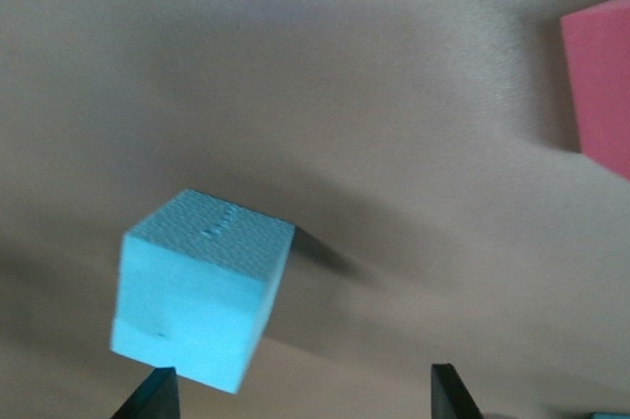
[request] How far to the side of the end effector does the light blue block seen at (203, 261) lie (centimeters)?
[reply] From here, 4.0cm left.
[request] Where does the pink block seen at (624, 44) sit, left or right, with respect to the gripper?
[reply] The answer is right.
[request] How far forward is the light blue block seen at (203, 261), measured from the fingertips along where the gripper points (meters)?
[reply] Close to 0.011m.
